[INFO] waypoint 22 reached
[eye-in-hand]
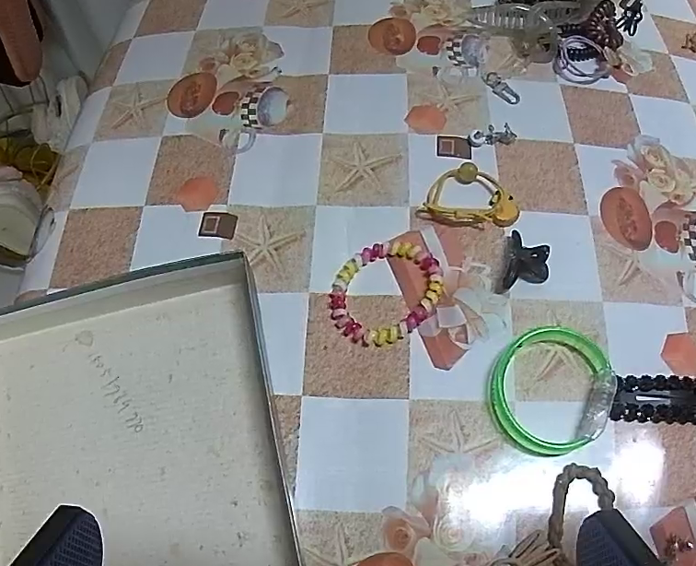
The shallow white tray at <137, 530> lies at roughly twenty-nine centimetres from the camera.
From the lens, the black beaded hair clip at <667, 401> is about thirty-one centimetres away.
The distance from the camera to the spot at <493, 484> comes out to thirty centimetres.
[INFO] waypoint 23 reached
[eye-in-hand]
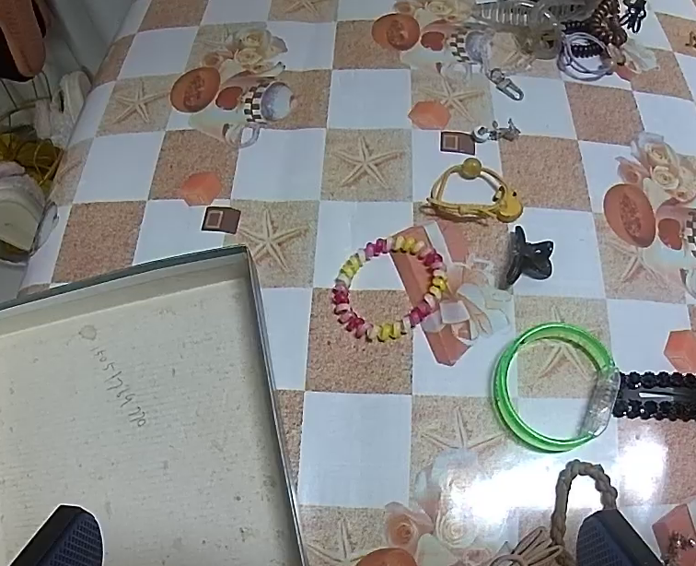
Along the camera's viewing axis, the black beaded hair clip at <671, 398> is thirty-one centimetres out.
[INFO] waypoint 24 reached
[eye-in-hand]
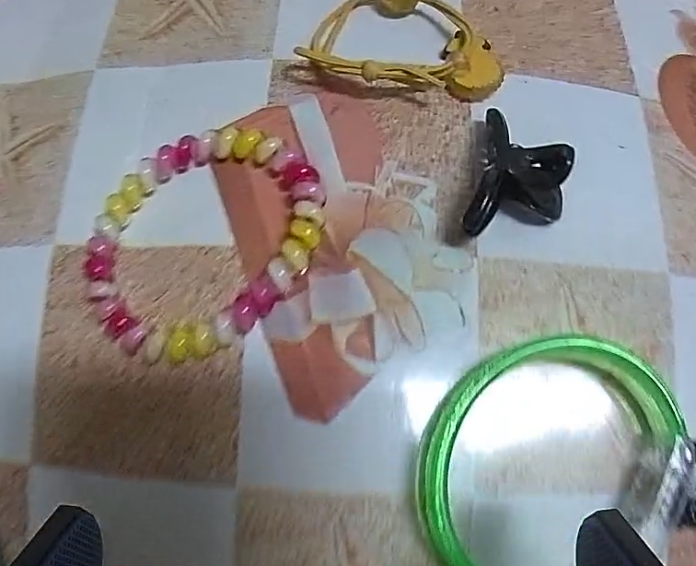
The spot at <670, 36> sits eighteen centimetres from the camera.
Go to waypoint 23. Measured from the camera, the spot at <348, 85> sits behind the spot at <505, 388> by eleven centimetres.
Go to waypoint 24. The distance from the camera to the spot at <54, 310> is fifteen centimetres.
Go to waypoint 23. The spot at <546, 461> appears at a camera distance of thirty centimetres.
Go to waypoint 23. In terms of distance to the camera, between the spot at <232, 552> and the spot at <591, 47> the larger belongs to the spot at <591, 47>.
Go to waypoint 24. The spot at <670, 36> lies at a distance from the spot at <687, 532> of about eighteen centimetres.
